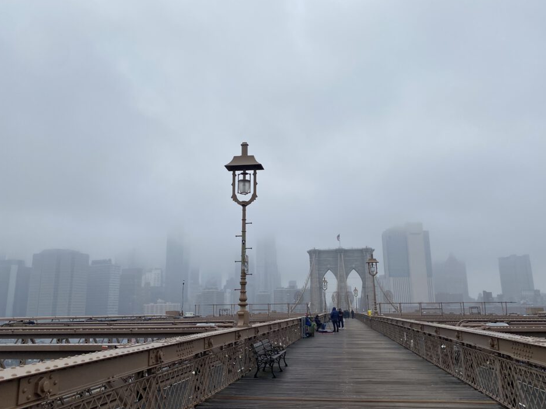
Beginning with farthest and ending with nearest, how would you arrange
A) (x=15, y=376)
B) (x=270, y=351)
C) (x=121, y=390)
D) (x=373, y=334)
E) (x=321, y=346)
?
(x=373, y=334), (x=321, y=346), (x=270, y=351), (x=121, y=390), (x=15, y=376)

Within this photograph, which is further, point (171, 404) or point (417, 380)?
point (417, 380)

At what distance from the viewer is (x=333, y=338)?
18.7m

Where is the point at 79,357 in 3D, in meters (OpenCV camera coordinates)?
(-1.55, 1.23, 3.12)

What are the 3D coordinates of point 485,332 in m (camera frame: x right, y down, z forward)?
(3.10, 1.86, 5.62)

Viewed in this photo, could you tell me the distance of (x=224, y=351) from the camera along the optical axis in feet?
21.7

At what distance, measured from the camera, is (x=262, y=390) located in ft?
21.7

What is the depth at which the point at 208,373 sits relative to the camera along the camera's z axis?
233 inches

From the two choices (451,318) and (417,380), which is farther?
(451,318)

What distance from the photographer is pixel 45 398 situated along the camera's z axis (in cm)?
254

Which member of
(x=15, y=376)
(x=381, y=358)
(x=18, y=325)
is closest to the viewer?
(x=15, y=376)

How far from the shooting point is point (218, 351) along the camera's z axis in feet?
21.7

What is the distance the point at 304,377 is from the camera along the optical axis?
784 cm

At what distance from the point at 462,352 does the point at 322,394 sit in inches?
111

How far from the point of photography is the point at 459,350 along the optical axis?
755 cm

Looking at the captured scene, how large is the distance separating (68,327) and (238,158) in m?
6.72

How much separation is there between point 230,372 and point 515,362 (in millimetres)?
4543

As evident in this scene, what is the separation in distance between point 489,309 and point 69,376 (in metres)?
52.9

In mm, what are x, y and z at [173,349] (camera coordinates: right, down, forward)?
(-1172, 1710, 4589)

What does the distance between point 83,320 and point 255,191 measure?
19.9 m

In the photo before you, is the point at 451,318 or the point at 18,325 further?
the point at 451,318

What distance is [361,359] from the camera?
1078 cm

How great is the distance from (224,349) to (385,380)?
328 cm
